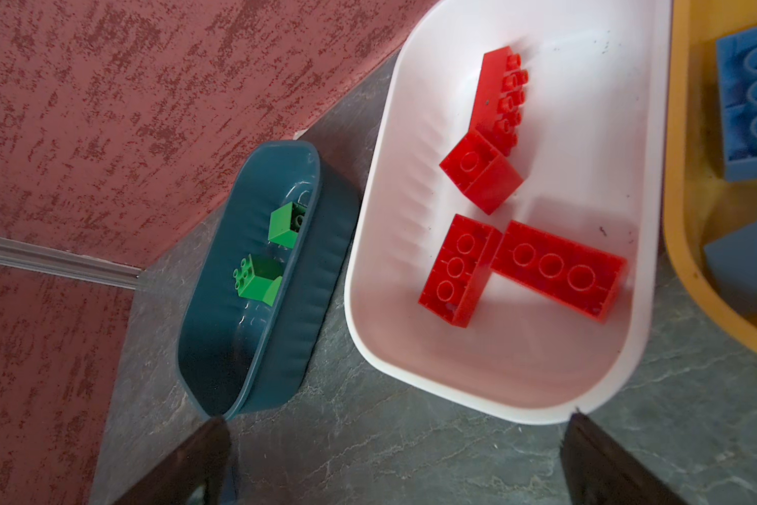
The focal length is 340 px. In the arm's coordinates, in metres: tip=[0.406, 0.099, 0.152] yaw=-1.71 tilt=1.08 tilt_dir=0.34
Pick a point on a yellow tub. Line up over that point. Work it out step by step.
Yellow tub: at (690, 104)
Going straight down, the gripper lands at: (498, 427)
Error right in the picture: about 0.096 m
Error up in the picture: about 0.113 m
Picture right, in the arm's axes = (cos(yaw), sin(yaw)) = (cos(-1.71), sin(-1.71)) = (-0.139, -0.990)
Picture up, in the arm's axes = (-sin(yaw), cos(yaw)) = (0.990, -0.139)
Move = error right * picture right + error up * picture up = 0.096 * (-0.139, -0.990) + 0.113 * (0.990, -0.139) = (0.099, -0.111) m
Target = tip + move = (0.406, 0.099) + (0.099, -0.111) = (0.505, -0.012) m
Length of the move = sqrt(0.099^2 + (-0.111)^2) = 0.149 m
Lined up before the move (within 0.02 m)? 0.149 >= 0.02, so no
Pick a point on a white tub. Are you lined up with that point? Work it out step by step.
White tub: at (569, 79)
Going straight down, the gripper lands at: (498, 427)
Error right in the picture: about 0.054 m
Error up in the picture: about 0.199 m
Picture right, in the arm's axes = (cos(yaw), sin(yaw)) = (cos(-1.71), sin(-1.71)) = (-0.139, -0.990)
Picture up, in the arm's axes = (-sin(yaw), cos(yaw)) = (0.990, -0.139)
Move = error right * picture right + error up * picture up = 0.054 * (-0.139, -0.990) + 0.199 * (0.990, -0.139) = (0.190, -0.081) m
Target = tip + move = (0.406, 0.099) + (0.190, -0.081) = (0.596, 0.018) m
Length of the move = sqrt(0.190^2 + (-0.081)^2) = 0.207 m
Lined up (within 0.02 m)? 0.207 >= 0.02, so no
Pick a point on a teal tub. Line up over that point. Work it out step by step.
Teal tub: at (312, 284)
Going straight down, the gripper lands at: (498, 427)
Error right in the picture: about -0.167 m
Error up in the picture: about 0.100 m
Picture right, in the arm's axes = (cos(yaw), sin(yaw)) = (cos(-1.71), sin(-1.71)) = (-0.139, -0.990)
Picture up, in the arm's axes = (-sin(yaw), cos(yaw)) = (0.990, -0.139)
Move = error right * picture right + error up * picture up = -0.167 * (-0.139, -0.990) + 0.100 * (0.990, -0.139) = (0.122, 0.151) m
Target = tip + move = (0.406, 0.099) + (0.122, 0.151) = (0.528, 0.250) m
Length of the move = sqrt(0.122^2 + 0.151^2) = 0.194 m
Lined up before the move (within 0.02 m)? 0.194 >= 0.02, so no
